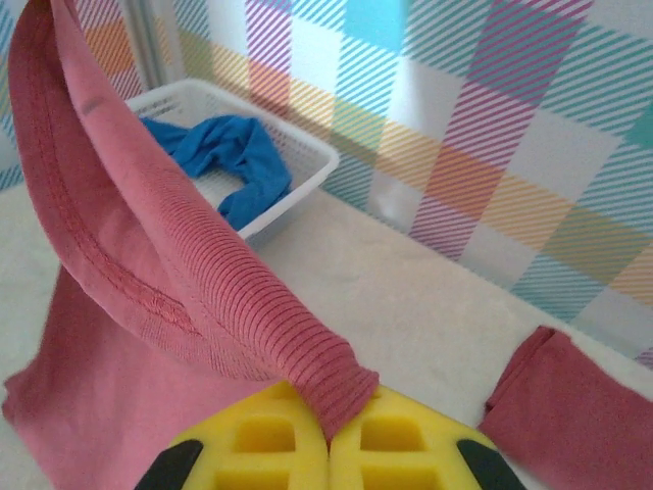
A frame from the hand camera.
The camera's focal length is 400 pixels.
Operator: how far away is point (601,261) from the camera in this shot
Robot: It's about 49 centimeters away.
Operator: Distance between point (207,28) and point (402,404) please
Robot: 74 centimeters or so.
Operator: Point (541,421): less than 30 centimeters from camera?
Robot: nope
